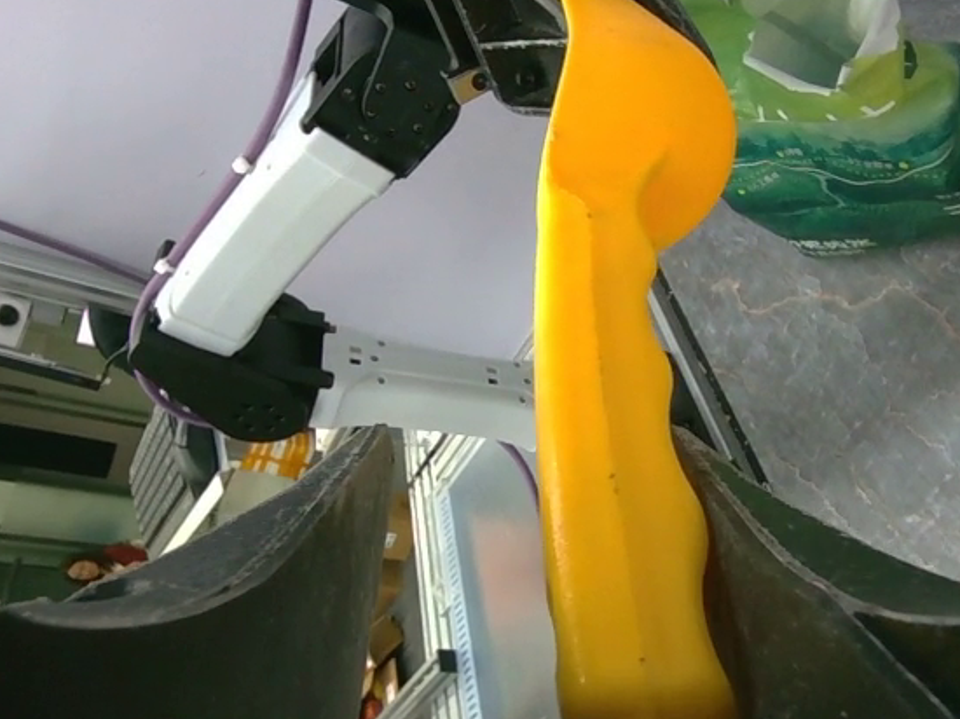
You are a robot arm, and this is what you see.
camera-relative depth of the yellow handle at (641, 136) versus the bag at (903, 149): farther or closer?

Closer

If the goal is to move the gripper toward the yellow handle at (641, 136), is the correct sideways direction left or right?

Right

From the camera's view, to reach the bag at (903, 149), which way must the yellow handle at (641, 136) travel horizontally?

Right

